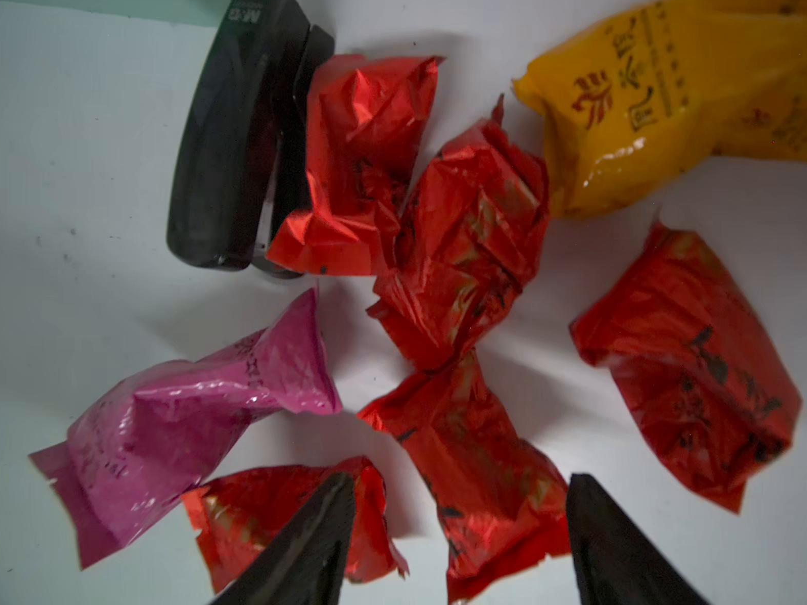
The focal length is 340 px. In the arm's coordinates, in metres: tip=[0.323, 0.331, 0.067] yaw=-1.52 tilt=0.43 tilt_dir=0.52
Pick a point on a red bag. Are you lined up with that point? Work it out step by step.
Red bag: at (485, 459)
Where the gripper would land: (466, 450)
Offset right in the picture ~ 0.006 m
Offset up in the picture ~ -0.004 m
Picture right, in the arm's axes = (cos(yaw), sin(yaw)) = (cos(-1.52), sin(-1.52)) = (0.051, -0.999)
Picture up, in the arm's axes = (-sin(yaw), cos(yaw)) = (0.999, 0.051)
Move = offset right * picture right + offset up * picture up = 0.006 * (0.051, -0.999) + (-0.004) * (0.999, 0.051) = (-0.004, -0.006) m
New position = tip + move = (0.323, 0.331) + (-0.004, -0.006) = (0.319, 0.325) m
Length of the move = sqrt((-0.004)**2 + (-0.006)**2) = 0.007 m
Lined up (within 0.02 m)? 0.007 < 0.02, so yes
